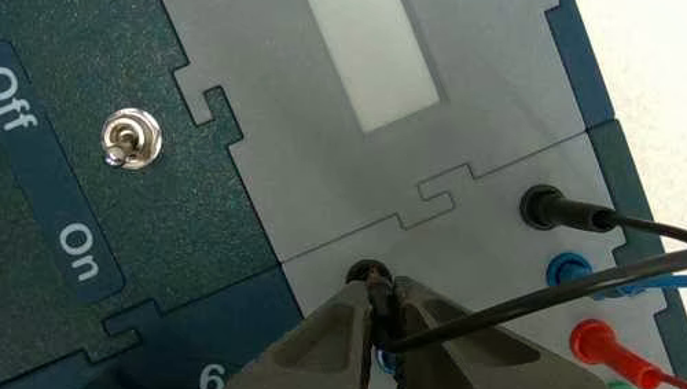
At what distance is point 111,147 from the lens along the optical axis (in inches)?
6.47

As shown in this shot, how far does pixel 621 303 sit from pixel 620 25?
0.085 meters

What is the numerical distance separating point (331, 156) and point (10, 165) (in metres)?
0.090

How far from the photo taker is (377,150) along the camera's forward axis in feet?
0.559

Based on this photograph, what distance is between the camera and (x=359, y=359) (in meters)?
0.093

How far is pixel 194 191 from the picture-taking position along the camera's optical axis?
0.550 ft

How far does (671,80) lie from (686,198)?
0.037 metres

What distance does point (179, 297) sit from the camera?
170 millimetres

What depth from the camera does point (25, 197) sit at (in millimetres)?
165

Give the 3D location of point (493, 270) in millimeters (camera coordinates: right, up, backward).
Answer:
(45, -23, -176)

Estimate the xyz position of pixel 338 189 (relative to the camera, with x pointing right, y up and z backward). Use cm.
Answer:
(-0.1, 0.2, -17.1)

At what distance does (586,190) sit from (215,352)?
121 mm

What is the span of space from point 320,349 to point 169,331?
9.1cm

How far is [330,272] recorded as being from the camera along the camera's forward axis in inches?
6.80

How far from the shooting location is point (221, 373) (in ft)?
0.570

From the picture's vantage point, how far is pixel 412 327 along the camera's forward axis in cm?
11.1

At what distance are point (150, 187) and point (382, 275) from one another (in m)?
0.071

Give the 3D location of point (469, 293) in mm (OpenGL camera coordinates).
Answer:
(38, -30, -176)
